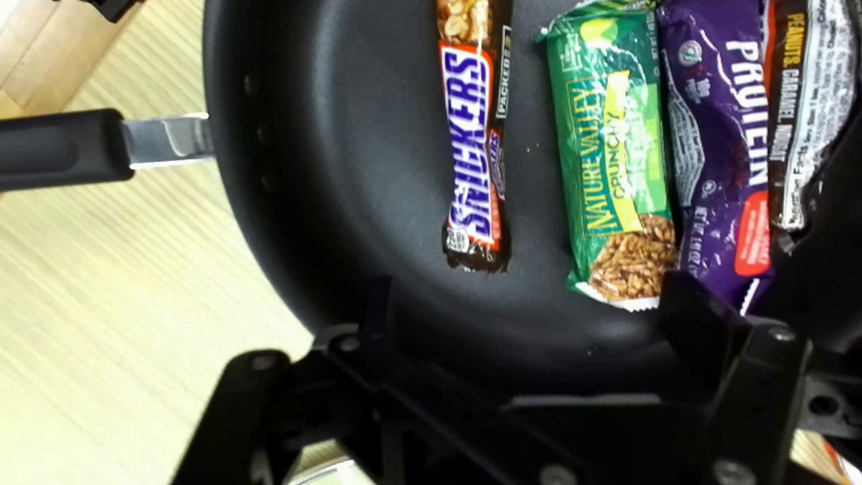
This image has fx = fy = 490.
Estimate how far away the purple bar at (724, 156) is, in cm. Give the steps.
Actual span: about 3.7 cm
Endpoints: (673, 156), (768, 156)
Apparent span = 768 - 673 = 95 px
Depth = focal length * actual span / apparent span = 490 * 3.7 / 95 = 19.1 cm
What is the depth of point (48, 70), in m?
0.97
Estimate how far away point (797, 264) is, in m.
0.21
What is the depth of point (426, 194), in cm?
23.8
